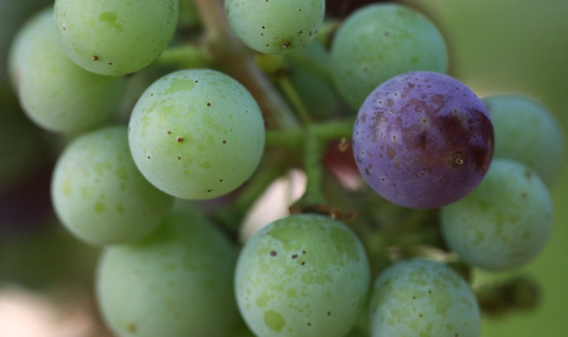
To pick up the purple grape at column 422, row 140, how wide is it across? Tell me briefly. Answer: 1.2 cm, roughly.
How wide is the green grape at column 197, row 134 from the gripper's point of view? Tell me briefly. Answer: Around 1.2 cm across.
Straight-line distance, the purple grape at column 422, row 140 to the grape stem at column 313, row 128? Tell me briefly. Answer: ~2.1 cm
